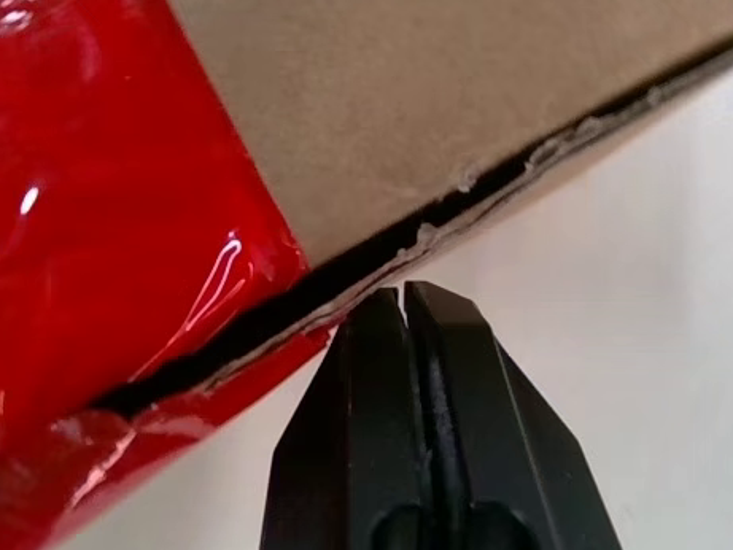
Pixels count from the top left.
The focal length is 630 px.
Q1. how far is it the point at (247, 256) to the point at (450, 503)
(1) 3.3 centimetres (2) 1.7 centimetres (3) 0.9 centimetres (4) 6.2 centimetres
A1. 1

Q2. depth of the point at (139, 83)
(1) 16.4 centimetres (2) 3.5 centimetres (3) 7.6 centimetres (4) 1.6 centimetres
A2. 3

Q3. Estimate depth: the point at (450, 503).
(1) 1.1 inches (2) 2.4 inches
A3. 2

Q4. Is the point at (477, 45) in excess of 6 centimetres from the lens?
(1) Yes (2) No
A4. 1

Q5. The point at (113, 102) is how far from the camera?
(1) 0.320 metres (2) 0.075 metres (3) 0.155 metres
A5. 2

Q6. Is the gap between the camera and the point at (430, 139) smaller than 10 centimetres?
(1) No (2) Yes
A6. 2

